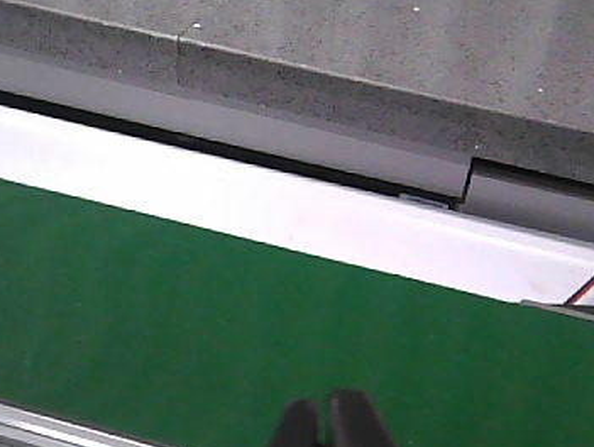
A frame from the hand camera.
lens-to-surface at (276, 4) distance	0.678 m
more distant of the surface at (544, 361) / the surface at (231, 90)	The surface at (231, 90)
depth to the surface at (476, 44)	0.654 m
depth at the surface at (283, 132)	0.635 m
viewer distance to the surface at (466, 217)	0.621 m
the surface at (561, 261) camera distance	0.585 m
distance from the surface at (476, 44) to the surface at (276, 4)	0.163 m
